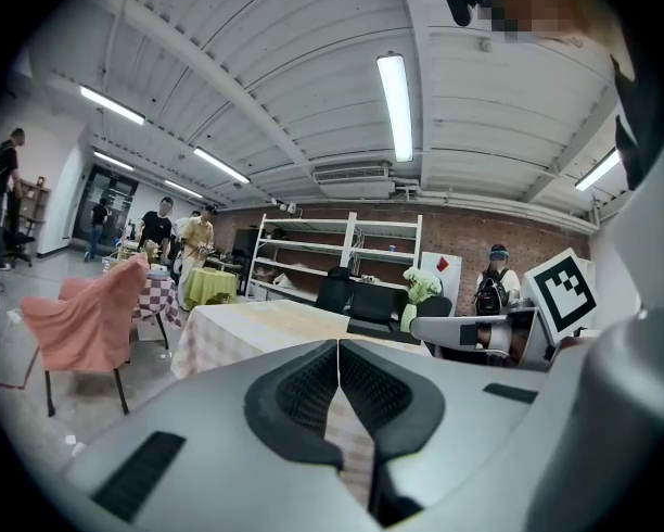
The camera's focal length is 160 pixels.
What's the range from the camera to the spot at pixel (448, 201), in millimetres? 2163 millimetres
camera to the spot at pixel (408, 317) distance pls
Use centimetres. 62.6 centimetres
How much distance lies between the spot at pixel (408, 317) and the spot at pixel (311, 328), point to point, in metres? 0.393 metres
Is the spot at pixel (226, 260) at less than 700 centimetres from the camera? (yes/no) yes
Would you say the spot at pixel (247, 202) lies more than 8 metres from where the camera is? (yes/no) no
